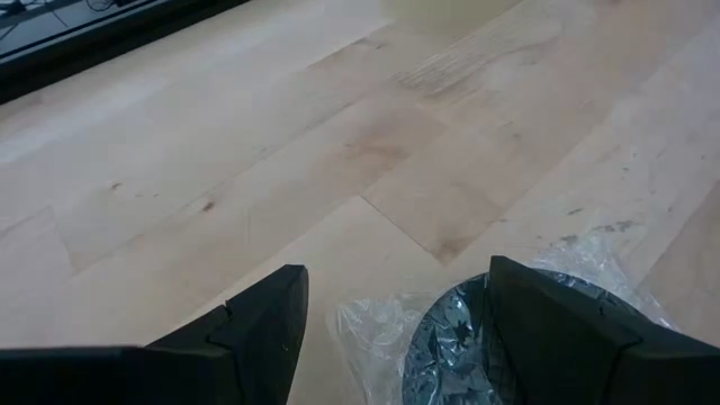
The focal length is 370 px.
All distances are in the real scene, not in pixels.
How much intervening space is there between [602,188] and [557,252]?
0.037m

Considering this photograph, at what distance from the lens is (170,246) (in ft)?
0.448

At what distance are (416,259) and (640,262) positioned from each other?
0.072 metres

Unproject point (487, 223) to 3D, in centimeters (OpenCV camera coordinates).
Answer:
(4.5, 0.6, 13.2)

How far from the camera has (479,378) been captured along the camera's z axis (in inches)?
3.49

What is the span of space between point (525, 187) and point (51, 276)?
0.593 ft

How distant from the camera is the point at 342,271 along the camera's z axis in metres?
0.125

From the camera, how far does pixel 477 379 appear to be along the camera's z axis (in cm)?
8.8

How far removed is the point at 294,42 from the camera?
228 millimetres

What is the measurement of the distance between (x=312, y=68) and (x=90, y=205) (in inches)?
5.08

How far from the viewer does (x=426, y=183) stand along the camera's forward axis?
0.146m

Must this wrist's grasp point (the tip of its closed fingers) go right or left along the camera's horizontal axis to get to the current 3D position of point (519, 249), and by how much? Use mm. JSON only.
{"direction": "right", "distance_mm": 43}

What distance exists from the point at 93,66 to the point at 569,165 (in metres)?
0.280

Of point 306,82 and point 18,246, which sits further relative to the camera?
point 306,82

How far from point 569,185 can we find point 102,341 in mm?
172

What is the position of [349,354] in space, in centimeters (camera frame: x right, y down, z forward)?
(-0.4, 4.3, 10.6)

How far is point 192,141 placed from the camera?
176 millimetres

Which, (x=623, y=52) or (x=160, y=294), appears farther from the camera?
(x=623, y=52)

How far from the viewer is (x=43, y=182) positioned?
0.164 meters

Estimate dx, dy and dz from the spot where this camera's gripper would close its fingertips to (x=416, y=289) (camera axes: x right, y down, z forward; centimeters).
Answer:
(0.7, 0.8, 0.8)

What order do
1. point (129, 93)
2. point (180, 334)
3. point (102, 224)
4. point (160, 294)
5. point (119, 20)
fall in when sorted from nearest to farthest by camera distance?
point (180, 334) → point (160, 294) → point (102, 224) → point (129, 93) → point (119, 20)

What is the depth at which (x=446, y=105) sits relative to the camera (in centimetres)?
17.6

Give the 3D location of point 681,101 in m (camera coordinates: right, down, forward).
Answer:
(0.142, -0.047, 0.161)

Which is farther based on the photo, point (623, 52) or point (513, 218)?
point (623, 52)

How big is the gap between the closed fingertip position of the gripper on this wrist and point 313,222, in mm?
44

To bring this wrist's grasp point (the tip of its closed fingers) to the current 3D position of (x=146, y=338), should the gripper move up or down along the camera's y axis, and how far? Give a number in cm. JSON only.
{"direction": "down", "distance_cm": 2.3}

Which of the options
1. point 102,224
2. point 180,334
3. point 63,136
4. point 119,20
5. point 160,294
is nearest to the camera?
point 180,334
